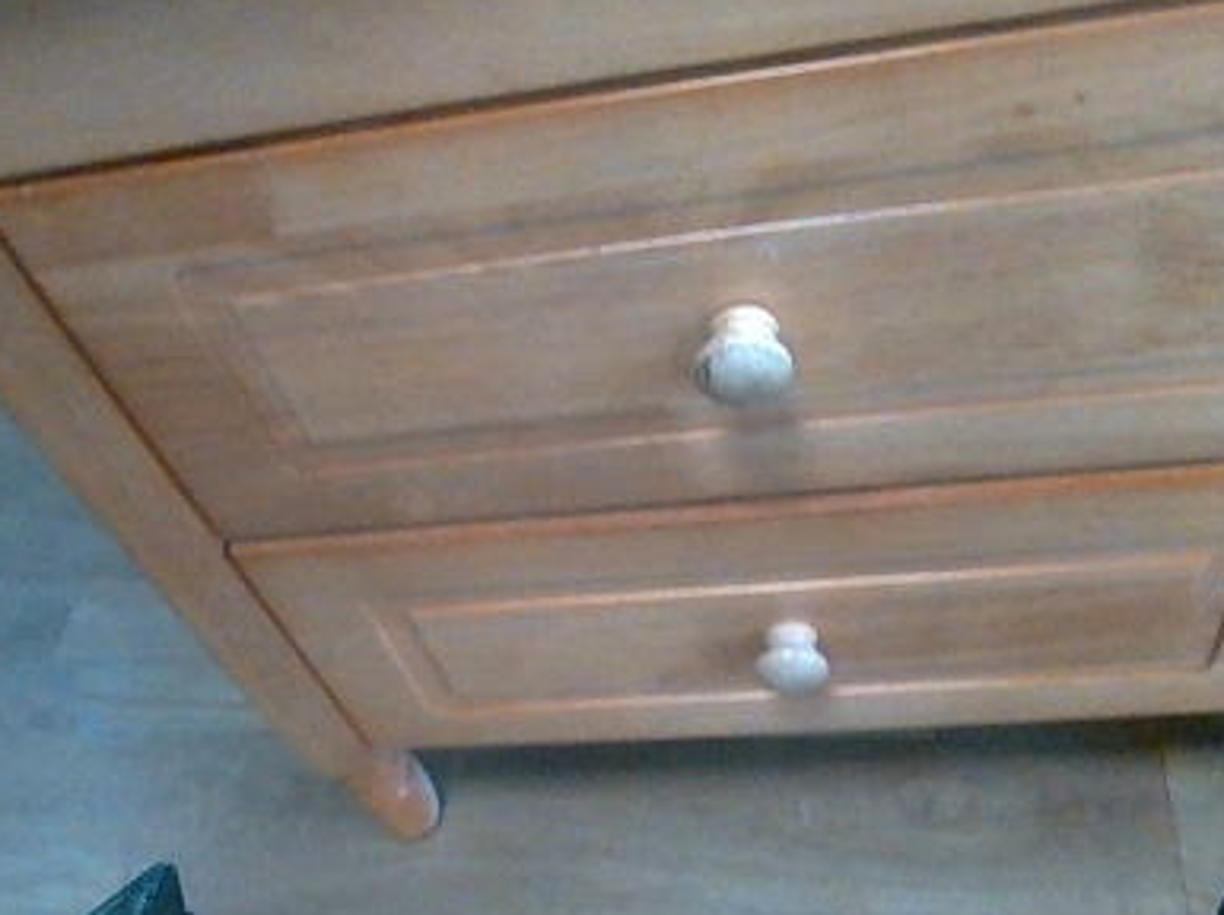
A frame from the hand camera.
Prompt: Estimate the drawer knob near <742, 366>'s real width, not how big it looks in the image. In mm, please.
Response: 23 mm

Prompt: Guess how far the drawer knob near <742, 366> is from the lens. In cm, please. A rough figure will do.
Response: 32 cm

